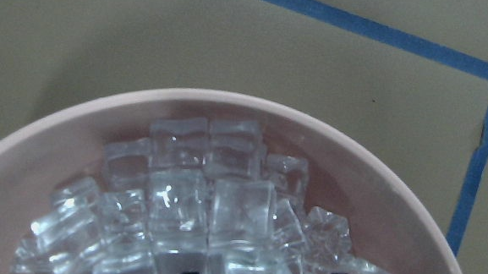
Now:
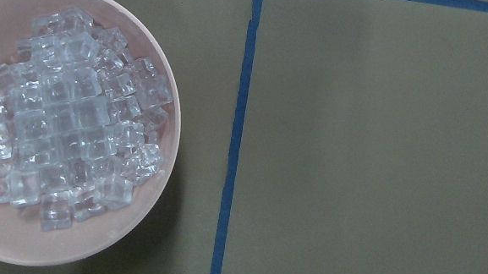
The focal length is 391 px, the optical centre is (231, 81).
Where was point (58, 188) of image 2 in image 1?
out of view
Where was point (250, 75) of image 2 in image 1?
[462, 237]
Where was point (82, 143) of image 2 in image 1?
out of view
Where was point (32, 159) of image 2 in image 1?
out of view
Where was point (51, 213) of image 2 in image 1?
out of view
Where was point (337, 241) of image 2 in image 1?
out of view
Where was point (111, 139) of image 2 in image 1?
out of view
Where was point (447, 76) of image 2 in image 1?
out of view
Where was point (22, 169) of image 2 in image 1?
out of view
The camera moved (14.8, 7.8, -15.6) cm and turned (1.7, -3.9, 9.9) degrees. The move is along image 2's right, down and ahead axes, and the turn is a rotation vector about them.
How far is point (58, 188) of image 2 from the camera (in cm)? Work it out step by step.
Match in image 1: out of view, so can't triangulate
Estimated depth ≈ 31.9 cm
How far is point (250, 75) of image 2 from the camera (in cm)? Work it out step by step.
Match in image 1: (462, 237)
Lens distortion: small
With the camera's turn undone = (462, 237) rotated by (-1.7, 3.9, -9.9) degrees = (529, 211)
Shift in x = 529 − 250 = 279 px
Pixels from centre = 529 − 231 = 298 px
Depth = (focal length × move right − pixels from centre × move ahead) / shift = (391 × 14.8 − 298 × (-15.6)) / 279 = (5786.8 − (-4648.8)) / 279 = 10435.6 / 279 = 37.4 cm
